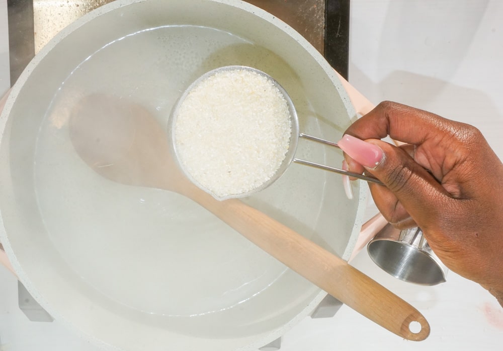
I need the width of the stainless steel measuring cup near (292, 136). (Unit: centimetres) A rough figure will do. 7
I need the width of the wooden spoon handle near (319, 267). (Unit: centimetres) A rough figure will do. 2
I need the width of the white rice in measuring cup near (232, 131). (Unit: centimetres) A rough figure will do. 7
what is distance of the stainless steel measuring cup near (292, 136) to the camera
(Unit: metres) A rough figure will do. 0.35
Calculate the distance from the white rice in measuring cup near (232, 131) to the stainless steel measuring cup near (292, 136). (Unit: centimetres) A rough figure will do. 4
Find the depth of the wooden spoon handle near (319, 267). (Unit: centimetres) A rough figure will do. 34
